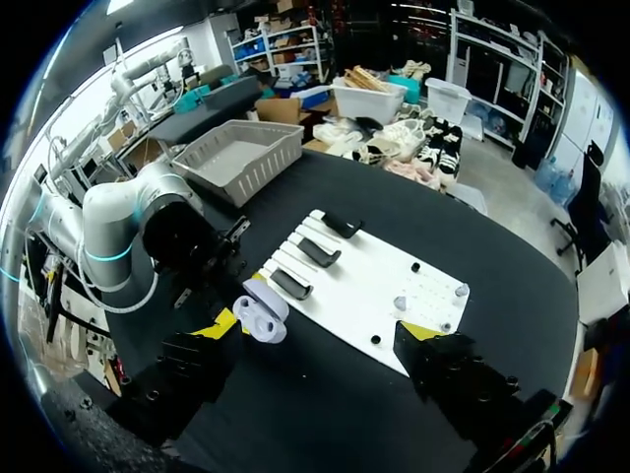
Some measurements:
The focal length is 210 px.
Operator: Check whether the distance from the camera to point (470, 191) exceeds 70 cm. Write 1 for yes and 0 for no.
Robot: 1
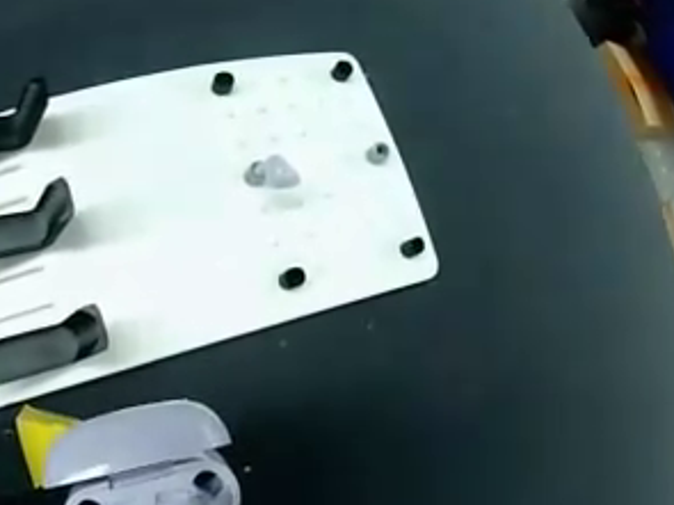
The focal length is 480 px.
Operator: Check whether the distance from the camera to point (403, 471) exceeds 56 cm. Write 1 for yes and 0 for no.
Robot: 0
